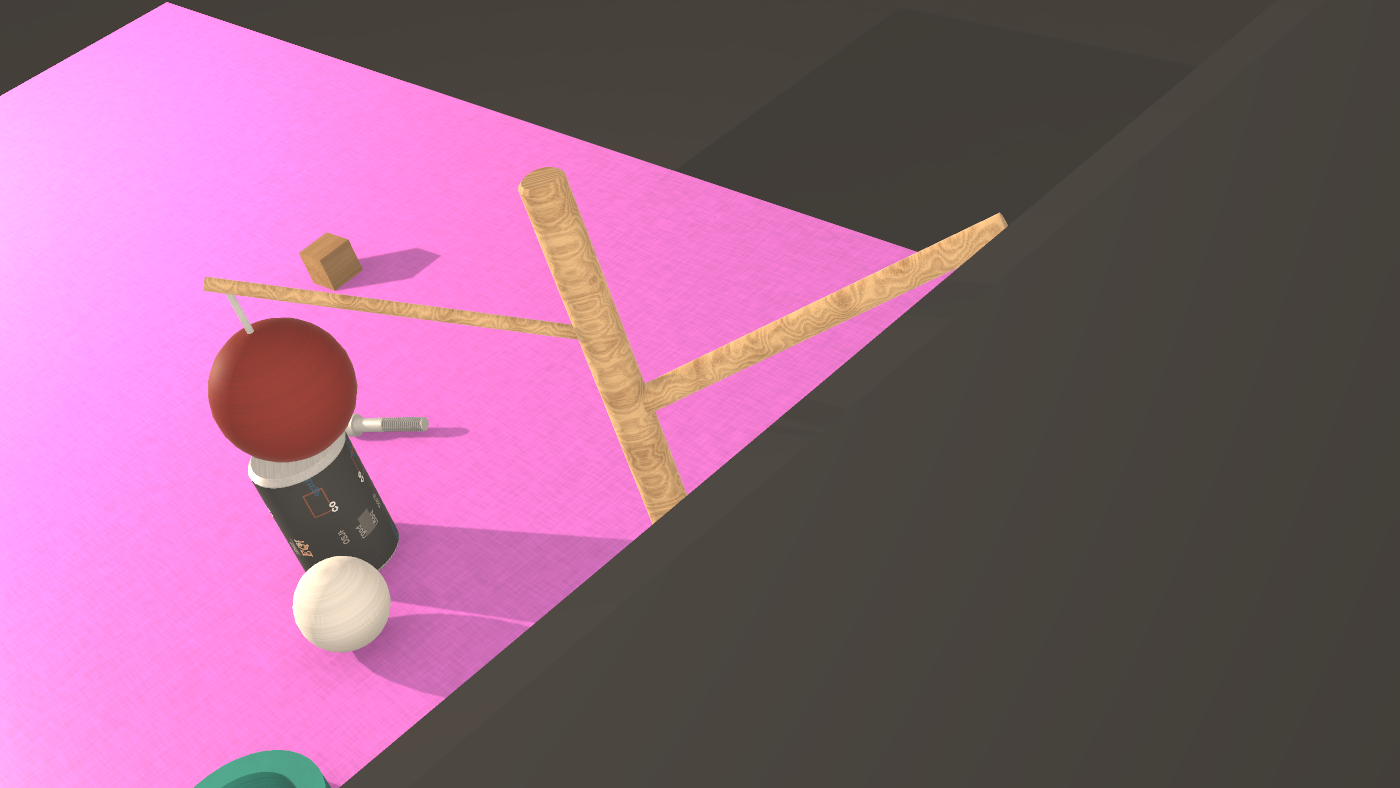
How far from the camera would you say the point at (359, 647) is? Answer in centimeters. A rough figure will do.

114 centimeters.

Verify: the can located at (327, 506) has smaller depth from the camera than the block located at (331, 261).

Yes.

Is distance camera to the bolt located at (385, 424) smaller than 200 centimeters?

Yes.

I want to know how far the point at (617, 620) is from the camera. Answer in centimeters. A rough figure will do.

55 centimeters.

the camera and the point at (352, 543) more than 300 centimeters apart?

No.

